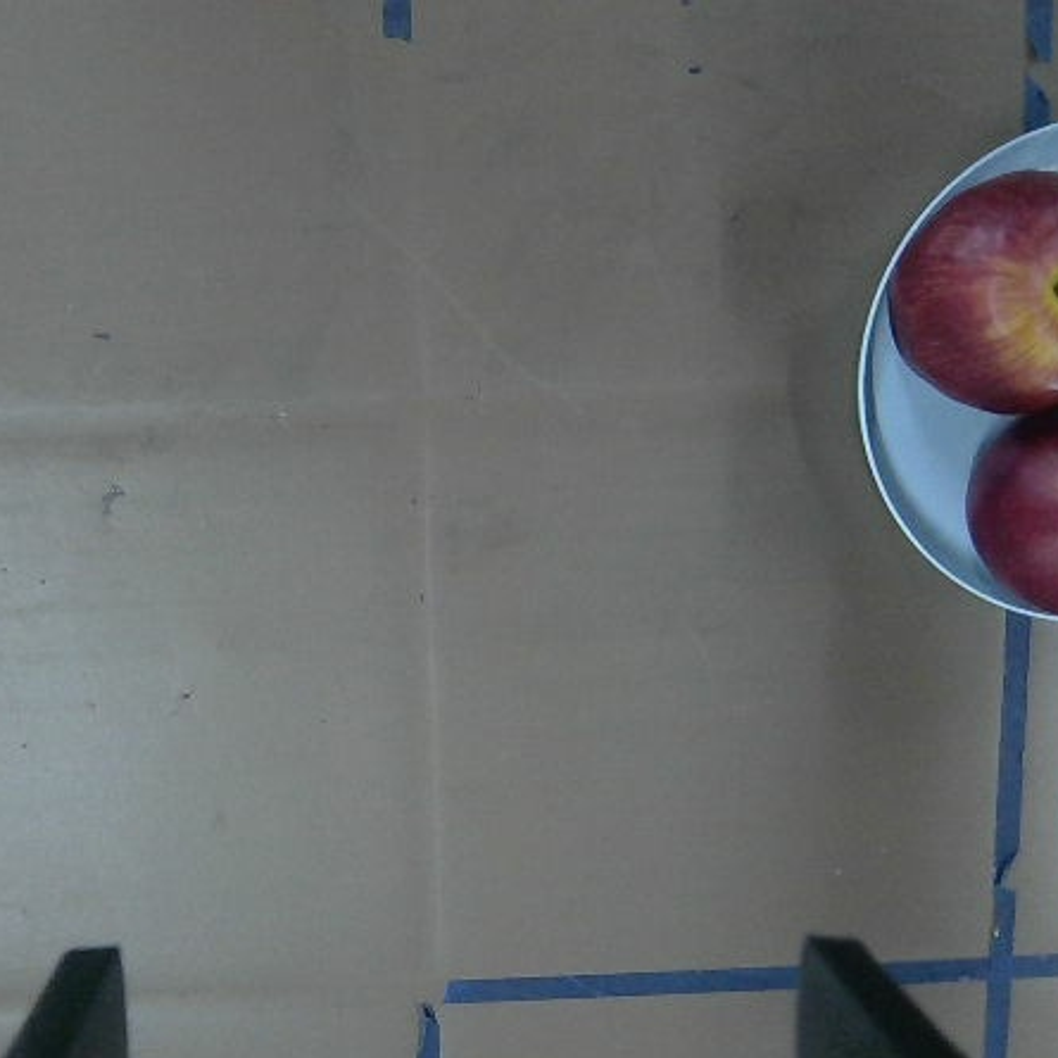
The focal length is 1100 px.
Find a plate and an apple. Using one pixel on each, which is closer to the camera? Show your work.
Plate: pixel (926, 438), depth ≈ 41.1 cm
Apple: pixel (1011, 286), depth ≈ 34.6 cm
Compare the depths: 34.6 < 41.1
Answer: apple
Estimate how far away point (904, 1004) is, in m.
0.125
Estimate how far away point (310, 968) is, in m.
0.446
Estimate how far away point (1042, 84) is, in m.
0.403
